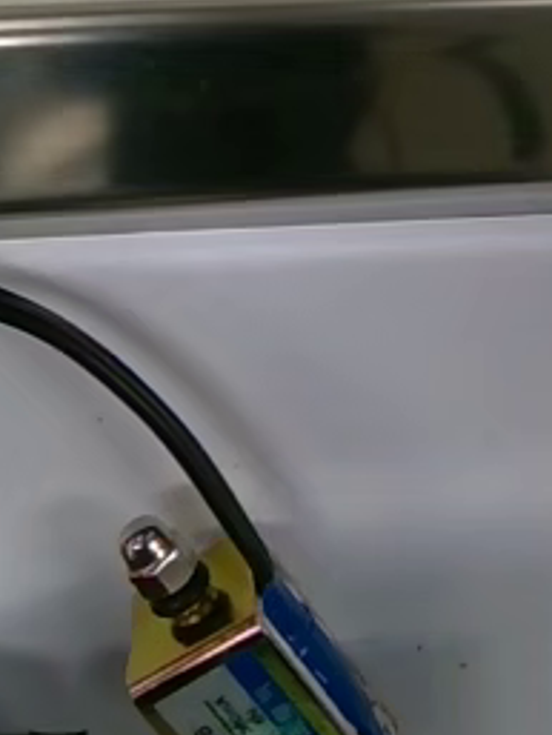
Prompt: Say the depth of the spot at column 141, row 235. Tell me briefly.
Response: 10.0 centimeters from the camera.

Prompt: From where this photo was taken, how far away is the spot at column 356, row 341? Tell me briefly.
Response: Around 10.6 centimeters.

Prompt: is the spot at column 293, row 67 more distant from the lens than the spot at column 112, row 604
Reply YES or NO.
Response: NO

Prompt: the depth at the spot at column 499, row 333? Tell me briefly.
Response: Close to 10.6 centimeters.

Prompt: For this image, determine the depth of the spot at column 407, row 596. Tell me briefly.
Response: Close to 11.7 centimeters.

